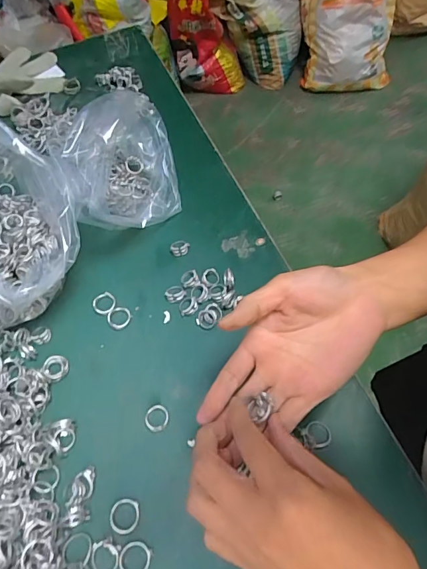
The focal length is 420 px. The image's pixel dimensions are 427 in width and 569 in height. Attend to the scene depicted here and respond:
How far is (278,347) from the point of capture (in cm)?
30.1

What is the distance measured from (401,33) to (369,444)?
211.8cm

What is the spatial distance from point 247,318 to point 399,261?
0.460 ft

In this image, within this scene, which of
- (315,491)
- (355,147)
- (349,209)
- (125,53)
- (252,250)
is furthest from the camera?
(355,147)

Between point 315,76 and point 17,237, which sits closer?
point 17,237

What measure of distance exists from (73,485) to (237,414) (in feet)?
0.558

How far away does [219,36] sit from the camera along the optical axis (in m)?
1.583

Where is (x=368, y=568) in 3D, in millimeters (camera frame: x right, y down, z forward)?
(70, 127, 204)

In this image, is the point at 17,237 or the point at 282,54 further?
the point at 282,54

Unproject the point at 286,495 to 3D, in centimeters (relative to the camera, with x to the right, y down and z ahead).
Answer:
(3.5, 10.0, 21.3)

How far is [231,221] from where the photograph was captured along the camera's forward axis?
464 millimetres

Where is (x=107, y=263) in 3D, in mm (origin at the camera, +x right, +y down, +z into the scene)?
(-114, -24, 450)

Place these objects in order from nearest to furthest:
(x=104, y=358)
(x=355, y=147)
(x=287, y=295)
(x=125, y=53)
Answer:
(x=287, y=295), (x=104, y=358), (x=125, y=53), (x=355, y=147)

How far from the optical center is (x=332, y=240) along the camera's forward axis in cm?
131.5

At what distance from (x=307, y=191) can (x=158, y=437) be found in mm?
1217

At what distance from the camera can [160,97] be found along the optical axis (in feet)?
1.864

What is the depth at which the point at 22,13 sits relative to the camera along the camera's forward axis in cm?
138.0

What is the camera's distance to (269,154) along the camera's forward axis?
5.060ft

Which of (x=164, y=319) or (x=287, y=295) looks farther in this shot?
(x=164, y=319)

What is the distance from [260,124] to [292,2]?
0.510 meters

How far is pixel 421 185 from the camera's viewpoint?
38.54 inches

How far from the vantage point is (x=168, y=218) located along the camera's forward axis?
0.467m

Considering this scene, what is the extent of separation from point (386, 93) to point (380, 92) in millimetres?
28
